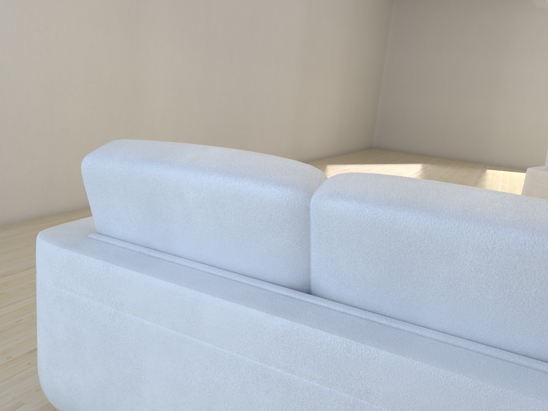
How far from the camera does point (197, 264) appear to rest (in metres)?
1.16

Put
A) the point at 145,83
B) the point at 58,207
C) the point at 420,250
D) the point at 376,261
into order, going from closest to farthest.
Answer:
1. the point at 420,250
2. the point at 376,261
3. the point at 58,207
4. the point at 145,83

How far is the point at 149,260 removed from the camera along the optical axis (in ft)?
3.80

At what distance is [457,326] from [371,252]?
21cm

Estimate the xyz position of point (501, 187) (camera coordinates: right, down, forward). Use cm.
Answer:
(338, -27, 705)

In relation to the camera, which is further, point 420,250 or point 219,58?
point 219,58

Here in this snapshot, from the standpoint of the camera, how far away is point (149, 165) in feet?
3.67

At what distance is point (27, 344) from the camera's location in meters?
1.77

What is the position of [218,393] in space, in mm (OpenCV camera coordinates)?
(-123, 412, 1040)

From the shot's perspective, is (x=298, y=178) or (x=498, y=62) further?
(x=498, y=62)

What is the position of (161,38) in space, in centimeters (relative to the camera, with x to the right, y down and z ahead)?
(-96, -143, 408)

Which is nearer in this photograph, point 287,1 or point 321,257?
point 321,257

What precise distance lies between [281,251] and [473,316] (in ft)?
1.32

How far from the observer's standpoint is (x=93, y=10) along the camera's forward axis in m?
3.38

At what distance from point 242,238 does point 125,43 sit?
10.4ft

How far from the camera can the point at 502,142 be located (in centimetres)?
1004

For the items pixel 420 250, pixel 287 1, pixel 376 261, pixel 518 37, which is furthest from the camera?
pixel 518 37

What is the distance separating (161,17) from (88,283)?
3.41 metres

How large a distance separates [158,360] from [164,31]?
357 cm

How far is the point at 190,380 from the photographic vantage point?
1.07m

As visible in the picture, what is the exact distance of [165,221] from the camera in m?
1.16

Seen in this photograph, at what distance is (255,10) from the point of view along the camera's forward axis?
5.35 metres

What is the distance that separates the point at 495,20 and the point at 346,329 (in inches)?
419
